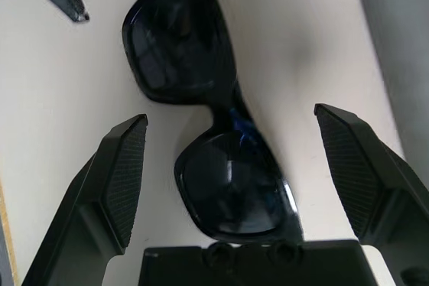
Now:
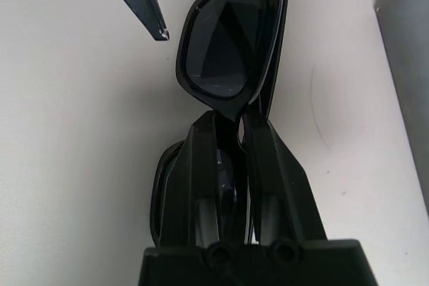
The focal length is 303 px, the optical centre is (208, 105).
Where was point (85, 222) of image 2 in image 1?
hidden
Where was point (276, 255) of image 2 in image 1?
on the gripper
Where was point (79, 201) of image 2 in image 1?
hidden
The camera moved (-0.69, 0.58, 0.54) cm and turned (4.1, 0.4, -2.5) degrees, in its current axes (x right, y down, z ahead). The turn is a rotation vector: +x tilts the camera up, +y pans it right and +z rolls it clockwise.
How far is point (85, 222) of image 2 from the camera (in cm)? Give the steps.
Match in image 1: hidden, so can't triangulate
Depth ≈ 14.2 cm
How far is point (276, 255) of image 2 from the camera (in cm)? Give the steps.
Match in image 1: it moves with the camera, so can't triangulate
Depth ≈ 6.1 cm
